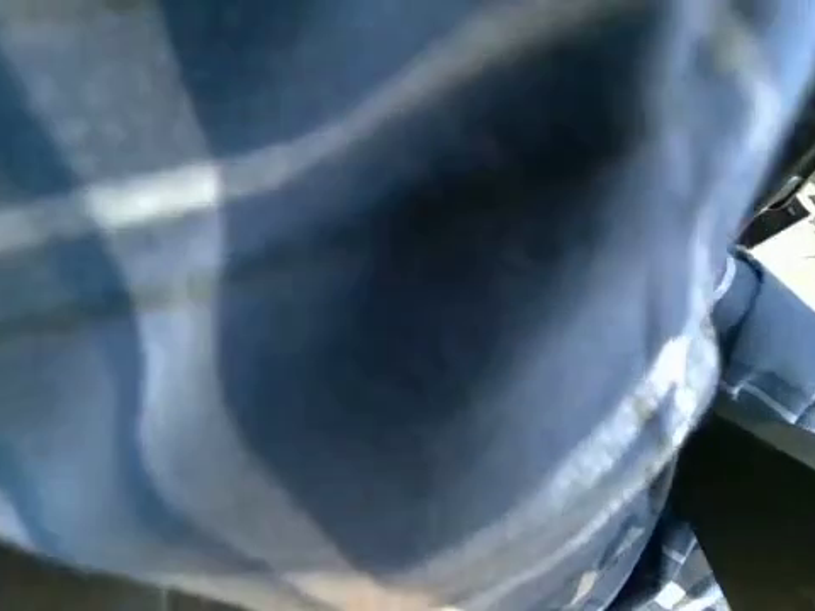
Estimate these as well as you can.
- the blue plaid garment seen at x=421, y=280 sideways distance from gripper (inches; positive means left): 0.5
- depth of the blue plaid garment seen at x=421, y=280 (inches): 2.4
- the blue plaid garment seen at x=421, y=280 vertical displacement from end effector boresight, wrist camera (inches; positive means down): -1.5
